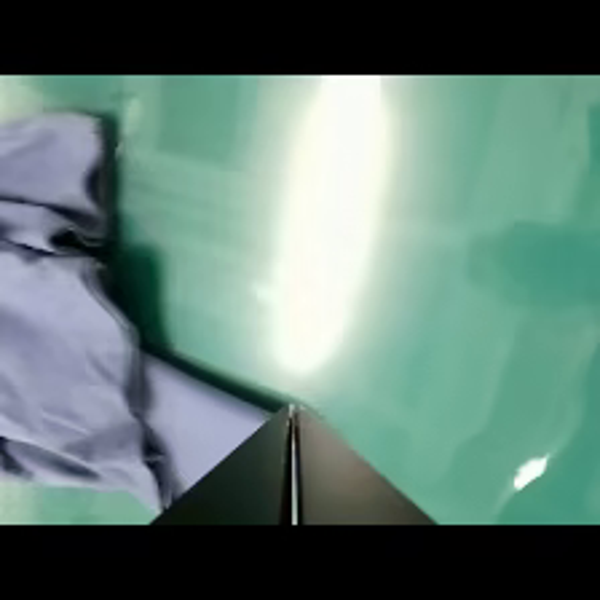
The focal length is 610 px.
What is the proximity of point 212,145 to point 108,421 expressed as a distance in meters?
0.16

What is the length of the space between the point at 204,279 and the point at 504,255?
5.58 inches

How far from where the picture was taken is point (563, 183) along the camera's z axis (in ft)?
0.74

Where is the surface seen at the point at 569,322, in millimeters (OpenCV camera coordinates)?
(121, -4, 242)

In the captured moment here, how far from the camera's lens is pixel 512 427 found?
0.876 feet

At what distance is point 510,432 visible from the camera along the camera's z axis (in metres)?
0.27

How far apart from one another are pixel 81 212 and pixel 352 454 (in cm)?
22.7

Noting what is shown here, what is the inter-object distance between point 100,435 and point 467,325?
0.20 m

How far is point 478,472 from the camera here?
0.28 m

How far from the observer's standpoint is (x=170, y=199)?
0.31 meters

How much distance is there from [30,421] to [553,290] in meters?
0.28

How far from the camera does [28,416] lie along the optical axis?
0.35 m

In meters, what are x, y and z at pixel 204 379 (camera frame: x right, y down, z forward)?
(-0.029, 0.024, 0.325)

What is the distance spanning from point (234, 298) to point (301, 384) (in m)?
0.05

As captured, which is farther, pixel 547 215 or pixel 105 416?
pixel 105 416

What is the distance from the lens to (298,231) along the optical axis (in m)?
0.28

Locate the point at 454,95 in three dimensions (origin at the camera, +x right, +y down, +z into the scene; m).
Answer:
(0.074, -0.091, 0.234)

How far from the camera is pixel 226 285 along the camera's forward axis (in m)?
0.31

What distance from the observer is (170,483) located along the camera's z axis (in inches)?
13.53
